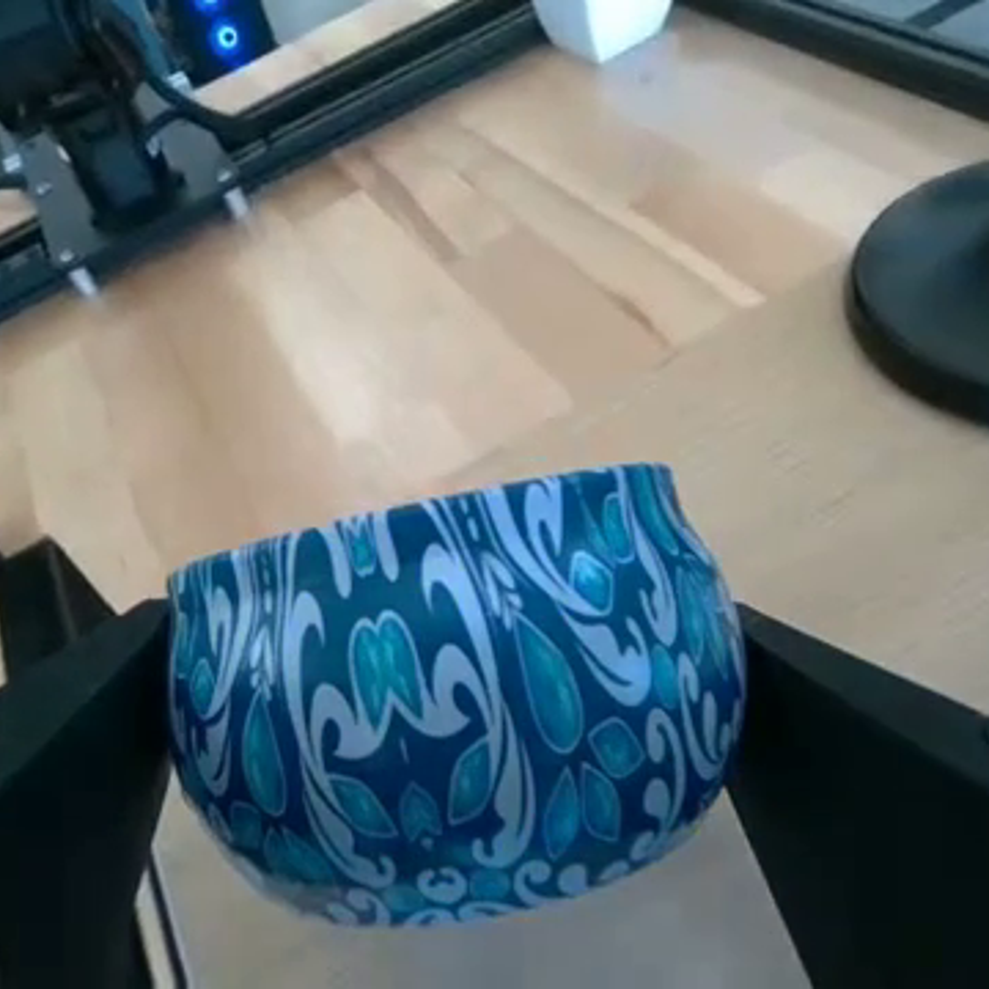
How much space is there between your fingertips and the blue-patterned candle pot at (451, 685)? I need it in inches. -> Roughly 1.3 in
